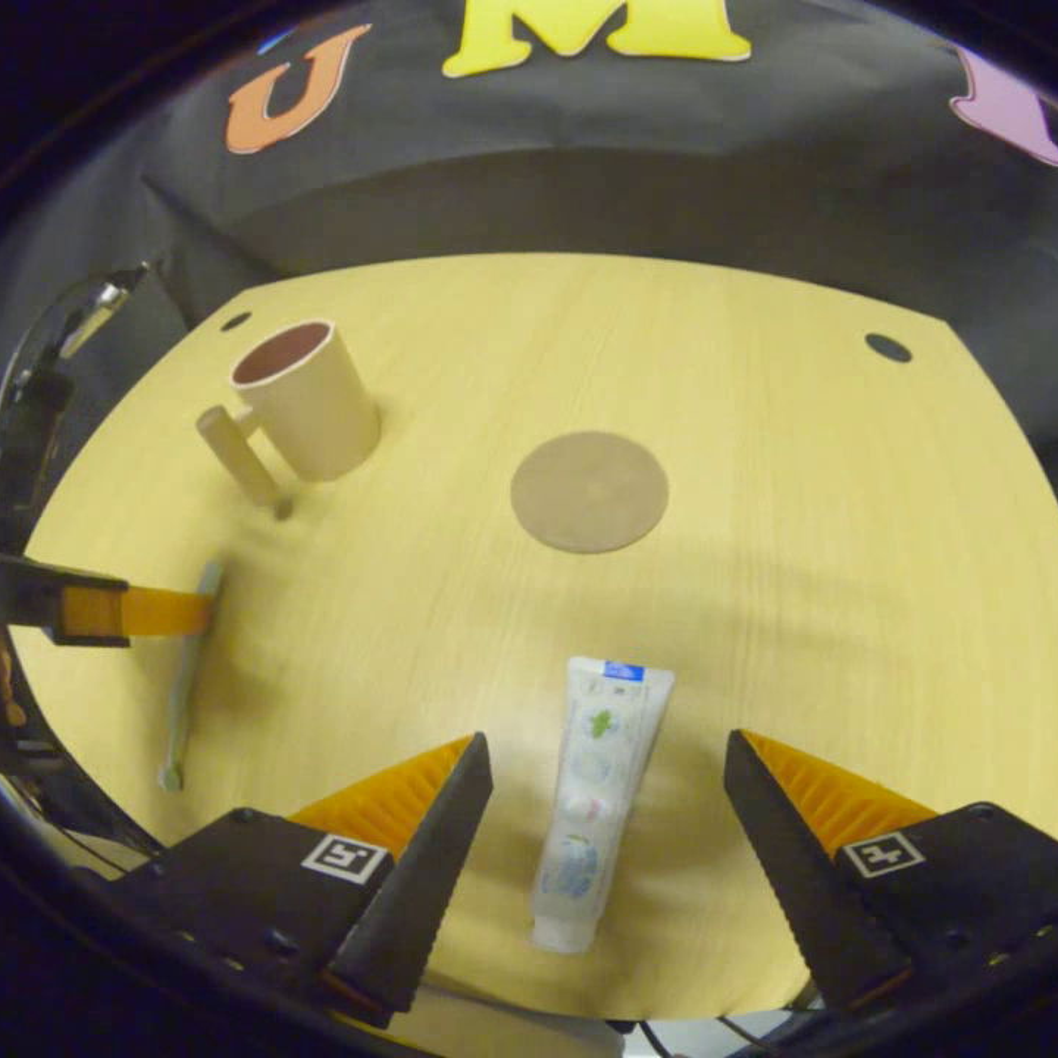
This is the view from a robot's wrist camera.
- Depth comparison between the round brown coaster and the white toothpaste tube: which is farther?
- the round brown coaster
- Tell me if the round brown coaster would slide into a 16 centimeters opening without touching the sides.
- yep
